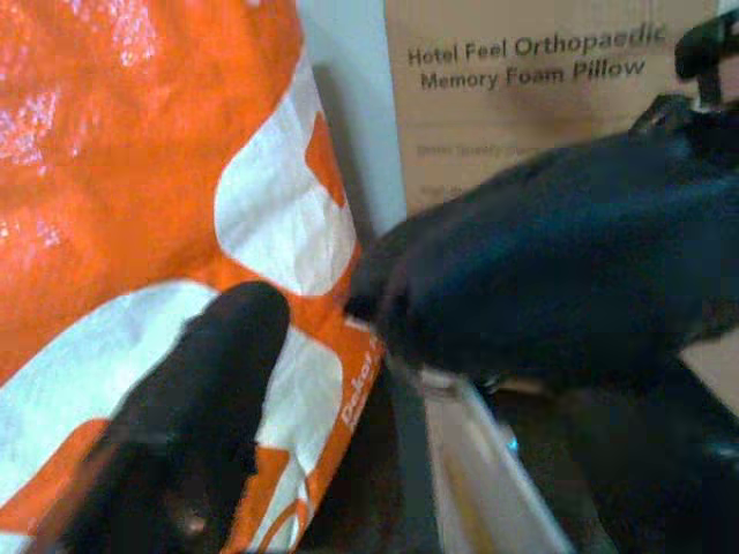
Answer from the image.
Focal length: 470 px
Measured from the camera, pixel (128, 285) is 7.8 inches away.
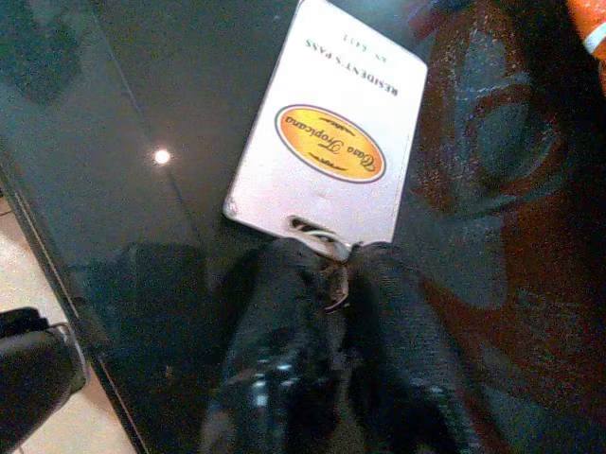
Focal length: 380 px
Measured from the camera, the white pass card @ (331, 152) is 4.6 inches away.
